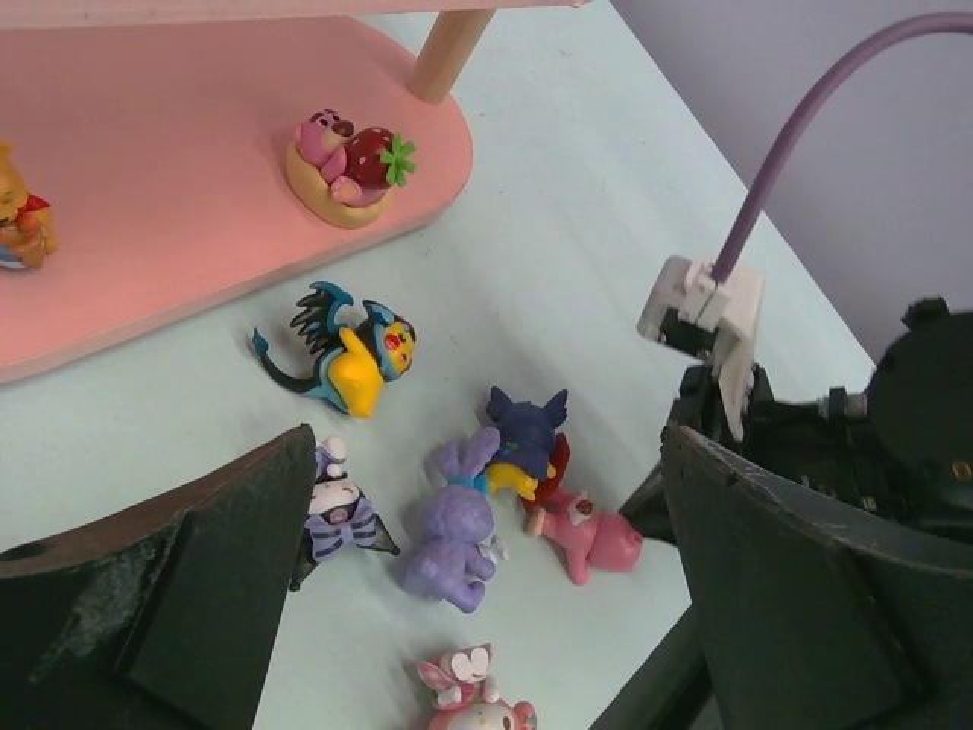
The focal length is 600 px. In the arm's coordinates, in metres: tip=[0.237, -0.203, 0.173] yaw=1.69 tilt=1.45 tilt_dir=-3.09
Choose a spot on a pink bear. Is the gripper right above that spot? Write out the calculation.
Pink bear: at (602, 540)
Spot straight below the gripper: (331, 559)
Gap right in the image ≈ 0.149 m
Gap up in the image ≈ 0.027 m
Image right, in the arm's axes = (cos(yaw), sin(yaw)) = (cos(1.69), sin(1.69)) = (-0.119, 0.993)
Image up, in the arm's axes = (-sin(yaw), cos(yaw)) = (-0.993, -0.119)
Move = gap right · image right + gap up · image up = 0.149 · (-0.119, 0.993) + 0.027 · (-0.993, -0.119) = (-0.045, 0.145) m
Target = tip + move = (0.237, -0.203) + (-0.045, 0.145) = (0.192, -0.058) m
Length of the move = √((-0.045)² + 0.145²) = 0.152 m
Lined up (within 0.02 m)? 0.152 ≥ 0.02, so no
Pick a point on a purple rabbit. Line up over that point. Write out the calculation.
Purple rabbit: at (458, 516)
Spot straight below the gripper: (331, 559)
Gap right in the image ≈ 0.055 m
Gap up in the image ≈ 0.025 m
Image right, in the arm's axes = (cos(yaw), sin(yaw)) = (cos(1.69), sin(1.69)) = (-0.119, 0.993)
Image up, in the arm's axes = (-sin(yaw), cos(yaw)) = (-0.993, -0.119)
Move = gap right · image right + gap up · image up = 0.055 · (-0.119, 0.993) + 0.025 · (-0.993, -0.119) = (-0.031, 0.052) m
Target = tip + move = (0.237, -0.203) + (-0.031, 0.052) = (0.206, -0.151) m
Length of the move = √((-0.031)² + 0.052²) = 0.061 m
Lined up before moving (within 0.02 m)? 0.061 ≥ 0.02, so no
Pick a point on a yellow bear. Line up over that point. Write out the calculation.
Yellow bear: at (28, 239)
Spot straight below the gripper: (331, 559)
Gap right in the image ≈ -0.141 m
Gap up in the image ≈ 0.100 m
Image right, in the arm's axes = (cos(yaw), sin(yaw)) = (cos(1.69), sin(1.69)) = (-0.119, 0.993)
Image up, in the arm's axes = (-sin(yaw), cos(yaw)) = (-0.993, -0.119)
Move = gap right · image right + gap up · image up = -0.141 · (-0.119, 0.993) + 0.100 · (-0.993, -0.119) = (-0.083, -0.152) m
Target = tip + move = (0.237, -0.203) + (-0.083, -0.152) = (0.154, -0.355) m
Length of the move = √((-0.083)² + (-0.152)²) = 0.173 m
Lined up before moving (within 0.02 m)? 0.173 ≥ 0.02, so no
